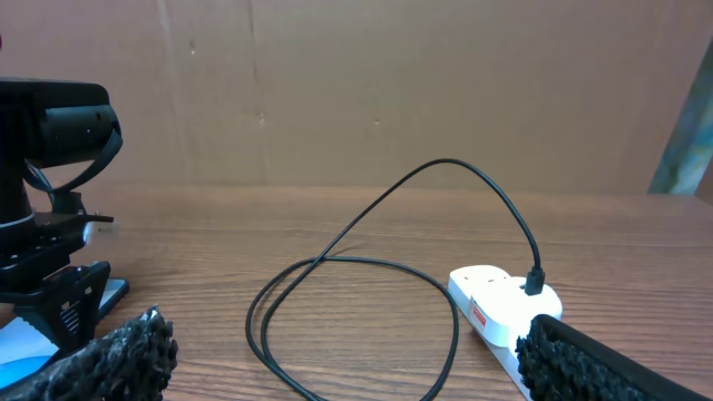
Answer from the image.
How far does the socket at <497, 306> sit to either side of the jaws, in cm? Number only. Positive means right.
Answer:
12
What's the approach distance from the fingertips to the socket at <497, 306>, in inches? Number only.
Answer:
6
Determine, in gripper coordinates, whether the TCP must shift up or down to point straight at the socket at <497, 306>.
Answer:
down
